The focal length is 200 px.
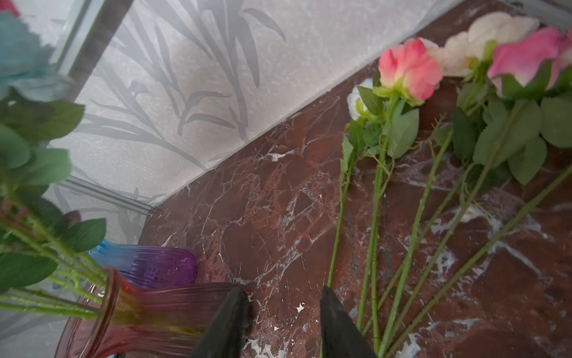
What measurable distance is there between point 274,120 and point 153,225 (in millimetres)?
583

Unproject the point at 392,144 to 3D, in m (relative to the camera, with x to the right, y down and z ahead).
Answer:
(0.154, -0.045, 0.272)

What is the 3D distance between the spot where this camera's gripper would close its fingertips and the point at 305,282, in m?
0.237

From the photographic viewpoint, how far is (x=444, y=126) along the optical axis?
11.15 inches

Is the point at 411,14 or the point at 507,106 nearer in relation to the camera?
the point at 507,106

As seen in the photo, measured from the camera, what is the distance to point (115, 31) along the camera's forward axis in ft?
1.313

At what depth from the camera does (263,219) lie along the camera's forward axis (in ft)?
1.375

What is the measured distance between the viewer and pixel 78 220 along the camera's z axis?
7.77 inches

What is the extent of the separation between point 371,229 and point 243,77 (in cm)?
41.9

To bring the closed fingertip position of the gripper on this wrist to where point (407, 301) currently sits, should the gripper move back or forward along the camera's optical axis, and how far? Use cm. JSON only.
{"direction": "forward", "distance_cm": 12.5}

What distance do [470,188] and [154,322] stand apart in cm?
39.5

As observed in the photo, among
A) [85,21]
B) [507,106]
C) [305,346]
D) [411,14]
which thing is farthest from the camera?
[411,14]

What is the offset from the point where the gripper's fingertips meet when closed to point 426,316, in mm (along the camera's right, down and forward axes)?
(156, 84, 118)

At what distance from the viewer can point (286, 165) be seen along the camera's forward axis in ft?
1.464

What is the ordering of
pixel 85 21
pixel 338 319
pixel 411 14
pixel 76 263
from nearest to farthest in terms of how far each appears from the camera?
pixel 338 319
pixel 76 263
pixel 85 21
pixel 411 14

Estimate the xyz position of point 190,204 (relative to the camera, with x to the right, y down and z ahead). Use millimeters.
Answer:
(-283, 73, 642)

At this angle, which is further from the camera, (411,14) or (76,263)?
(411,14)

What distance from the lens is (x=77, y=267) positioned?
0.200m

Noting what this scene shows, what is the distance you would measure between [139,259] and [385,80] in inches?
21.14

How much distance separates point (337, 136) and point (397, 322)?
0.285 metres

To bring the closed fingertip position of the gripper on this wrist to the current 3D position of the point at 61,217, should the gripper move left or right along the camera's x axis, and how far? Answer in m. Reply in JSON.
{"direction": "left", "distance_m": 0.205}

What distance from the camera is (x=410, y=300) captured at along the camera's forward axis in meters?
0.220

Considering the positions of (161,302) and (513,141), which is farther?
(161,302)

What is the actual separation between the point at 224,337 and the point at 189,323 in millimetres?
272

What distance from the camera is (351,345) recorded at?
6.2 cm

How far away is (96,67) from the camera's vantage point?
0.449 metres

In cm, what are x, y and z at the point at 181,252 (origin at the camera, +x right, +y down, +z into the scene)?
(-23.7, 16.3, 48.6)
